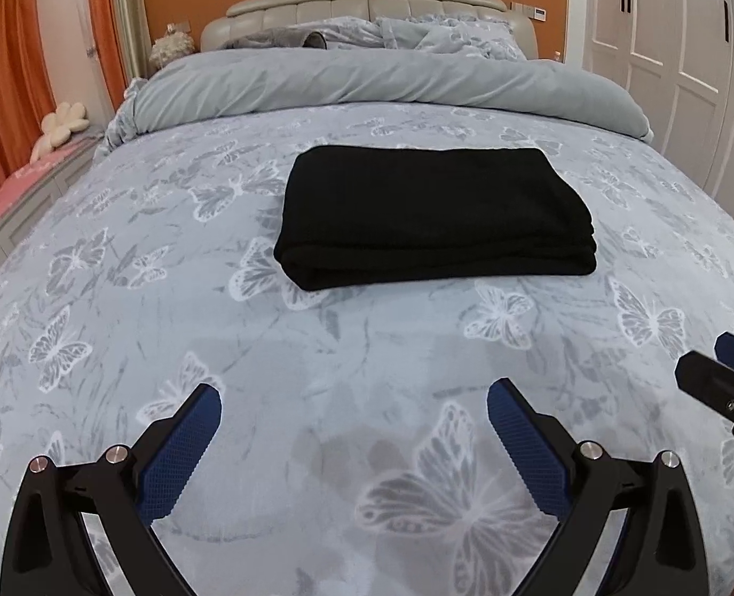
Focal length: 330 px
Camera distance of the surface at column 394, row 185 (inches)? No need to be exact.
The depth is 12 inches.
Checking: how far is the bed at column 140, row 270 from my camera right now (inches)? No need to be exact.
It's roughly 12 inches from the lens.
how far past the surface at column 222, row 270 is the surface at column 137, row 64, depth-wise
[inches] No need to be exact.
Around 36 inches, I think.
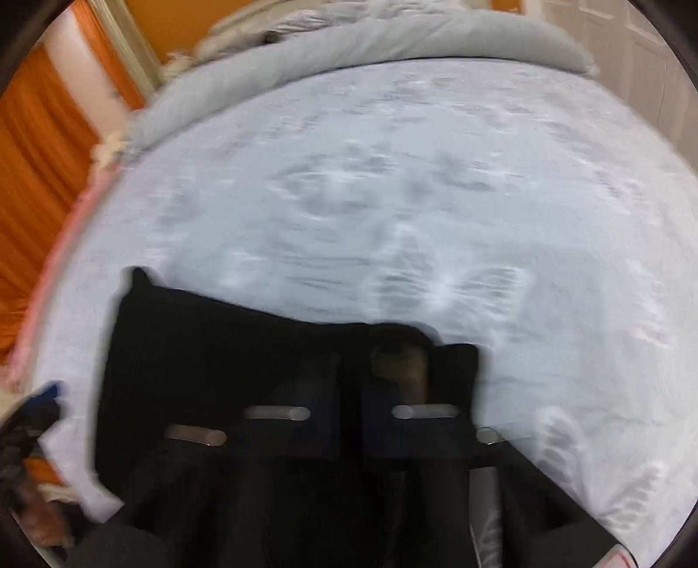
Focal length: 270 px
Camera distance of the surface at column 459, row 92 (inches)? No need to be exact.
The depth is 13 inches.
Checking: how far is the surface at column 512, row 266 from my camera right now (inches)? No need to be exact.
It's roughly 7 inches from the lens.
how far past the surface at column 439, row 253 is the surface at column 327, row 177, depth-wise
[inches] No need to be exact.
Around 3 inches, I think.
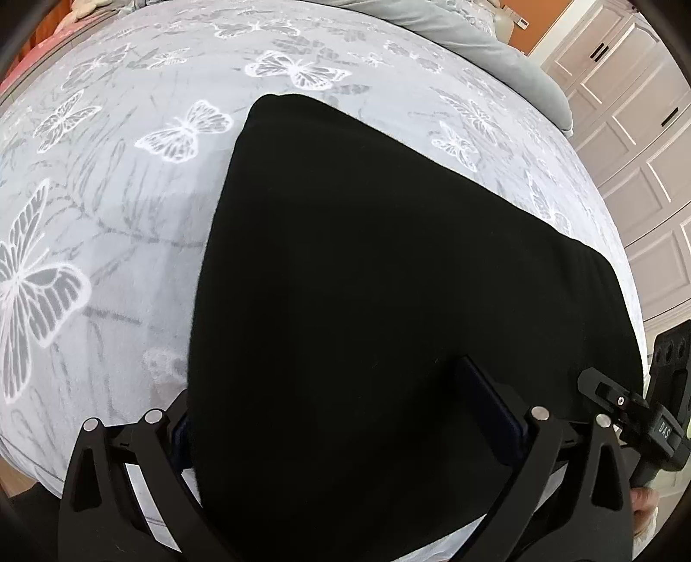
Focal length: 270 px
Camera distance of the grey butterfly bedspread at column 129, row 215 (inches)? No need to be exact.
The depth is 5 inches.
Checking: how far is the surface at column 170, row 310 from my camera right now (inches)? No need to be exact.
It's roughly 4 inches from the lens.
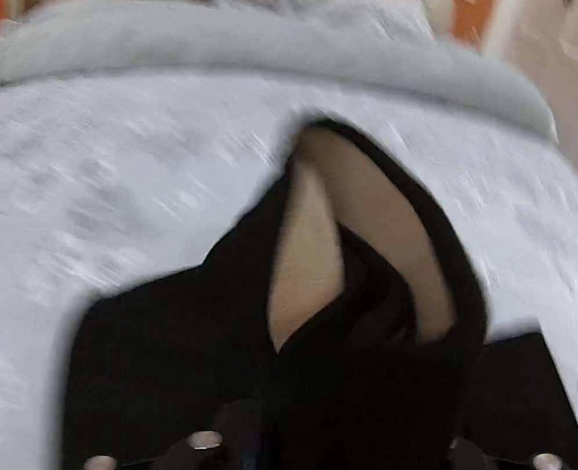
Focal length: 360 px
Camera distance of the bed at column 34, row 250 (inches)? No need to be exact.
The depth is 13 inches.
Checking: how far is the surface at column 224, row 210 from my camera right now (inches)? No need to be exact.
It's roughly 16 inches from the lens.
